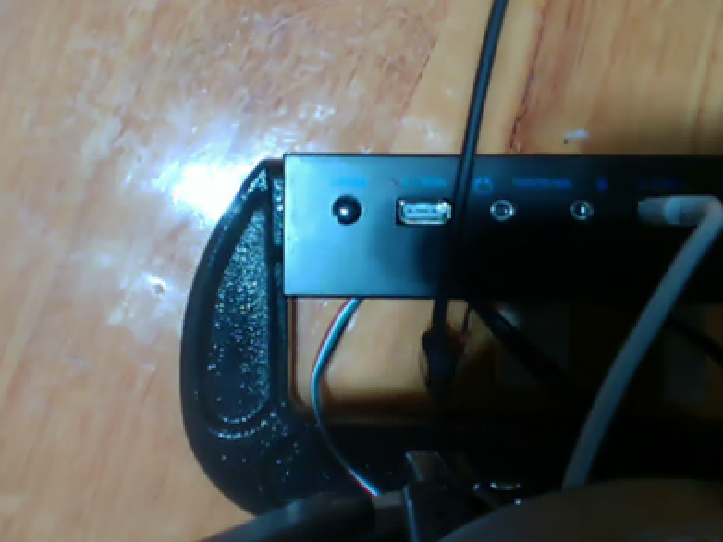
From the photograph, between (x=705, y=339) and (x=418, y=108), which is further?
(x=418, y=108)

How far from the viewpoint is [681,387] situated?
0.305 metres

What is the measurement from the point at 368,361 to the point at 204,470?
0.248 feet

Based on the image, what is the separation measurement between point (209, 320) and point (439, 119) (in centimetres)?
11.6

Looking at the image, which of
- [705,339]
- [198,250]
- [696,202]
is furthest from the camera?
[198,250]

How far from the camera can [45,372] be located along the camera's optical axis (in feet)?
1.056

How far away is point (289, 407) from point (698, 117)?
0.617 feet

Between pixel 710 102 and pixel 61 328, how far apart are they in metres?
0.263

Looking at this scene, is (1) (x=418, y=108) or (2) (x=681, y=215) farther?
(1) (x=418, y=108)

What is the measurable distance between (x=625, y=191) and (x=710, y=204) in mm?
41

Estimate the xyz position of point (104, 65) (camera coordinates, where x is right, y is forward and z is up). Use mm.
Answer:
(-99, 319, 79)

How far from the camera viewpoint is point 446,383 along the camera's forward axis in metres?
0.282

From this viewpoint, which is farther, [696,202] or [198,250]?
[198,250]

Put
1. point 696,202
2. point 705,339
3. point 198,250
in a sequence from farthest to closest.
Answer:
point 198,250 → point 705,339 → point 696,202

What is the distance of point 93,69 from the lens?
318mm

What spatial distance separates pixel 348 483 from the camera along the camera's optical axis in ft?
1.029

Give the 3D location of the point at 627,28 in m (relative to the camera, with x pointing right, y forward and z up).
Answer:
(0.099, 0.325, 0.091)

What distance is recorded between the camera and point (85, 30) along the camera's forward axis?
31.8 centimetres

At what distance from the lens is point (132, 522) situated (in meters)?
0.325

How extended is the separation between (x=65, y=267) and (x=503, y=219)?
0.175m

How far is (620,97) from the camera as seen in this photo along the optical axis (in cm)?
32.6

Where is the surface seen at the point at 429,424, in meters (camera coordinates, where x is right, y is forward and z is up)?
(0.025, 0.313, -0.057)

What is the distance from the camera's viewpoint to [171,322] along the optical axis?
1.059ft
